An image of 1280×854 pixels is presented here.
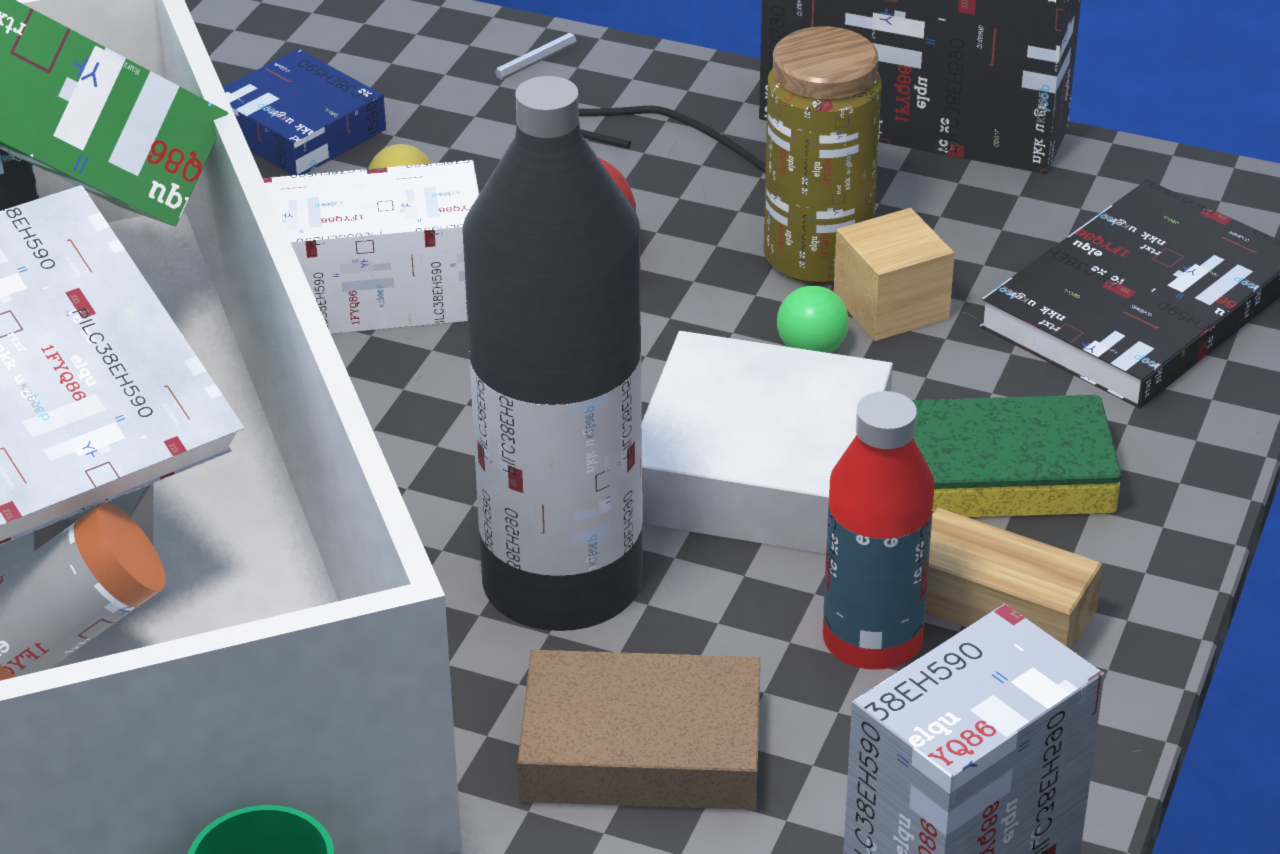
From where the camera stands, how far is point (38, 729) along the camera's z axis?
1.265 m

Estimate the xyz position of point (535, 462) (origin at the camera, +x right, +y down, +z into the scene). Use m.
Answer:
(-0.053, 0.018, 1.454)

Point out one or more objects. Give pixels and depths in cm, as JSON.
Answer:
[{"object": "bottle", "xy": [555, 373], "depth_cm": 141.7}]

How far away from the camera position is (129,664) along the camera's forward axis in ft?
4.148

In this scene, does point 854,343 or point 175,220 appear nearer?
point 175,220

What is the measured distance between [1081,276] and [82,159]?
0.601 m

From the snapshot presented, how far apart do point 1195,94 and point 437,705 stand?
7.749 ft

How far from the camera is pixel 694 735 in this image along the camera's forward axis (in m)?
1.425

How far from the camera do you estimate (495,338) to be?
1.415 m

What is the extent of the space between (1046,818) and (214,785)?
0.383 m

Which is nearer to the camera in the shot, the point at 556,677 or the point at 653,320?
the point at 556,677

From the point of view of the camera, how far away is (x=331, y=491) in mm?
1480

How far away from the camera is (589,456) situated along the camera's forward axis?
145.5 centimetres

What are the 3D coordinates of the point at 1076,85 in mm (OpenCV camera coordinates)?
(538, -421, 3521)

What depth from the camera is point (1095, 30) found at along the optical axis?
3.621 metres

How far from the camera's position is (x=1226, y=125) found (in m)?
3.450

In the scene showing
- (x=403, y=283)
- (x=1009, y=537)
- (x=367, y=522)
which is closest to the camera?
(x=367, y=522)

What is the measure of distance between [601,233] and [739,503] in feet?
0.779
